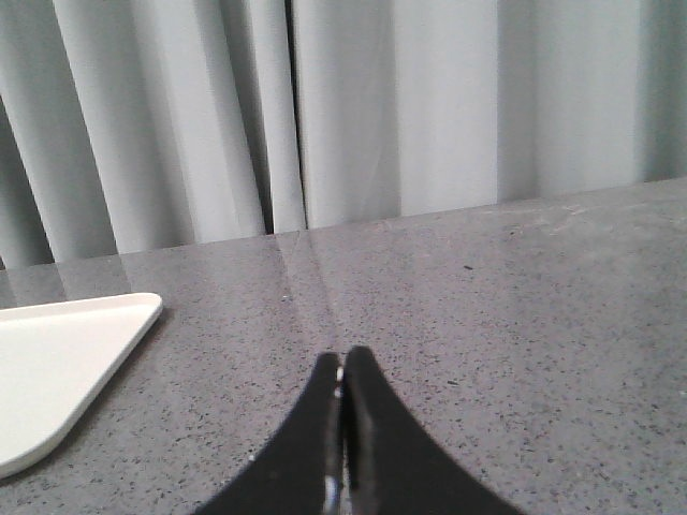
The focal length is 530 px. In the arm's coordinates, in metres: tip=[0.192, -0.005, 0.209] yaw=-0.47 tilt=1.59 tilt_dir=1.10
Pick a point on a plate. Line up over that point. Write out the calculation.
Plate: at (63, 364)
Going straight down, the gripper lands: below the image
Gap right in the image: about -0.233 m
Gap up in the image: about 0.242 m
Image right, in the arm's axes = (cos(yaw), sin(yaw)) = (cos(-0.47), sin(-0.47)) = (0.892, -0.453)
Image up, in the arm's axes = (-sin(yaw), cos(yaw)) = (0.453, 0.892)
Move = gap right * image right + gap up * image up = -0.233 * (0.892, -0.453) + 0.242 * (0.453, 0.892) = (-0.098, 0.321) m
New position = tip + move = (0.192, -0.005) + (-0.098, 0.321) = (0.094, 0.316) m
Length of the move = sqrt((-0.098)^2 + 0.321^2) = 0.336 m
Already lined up (within 0.02 m)? 0.336 >= 0.02, so no
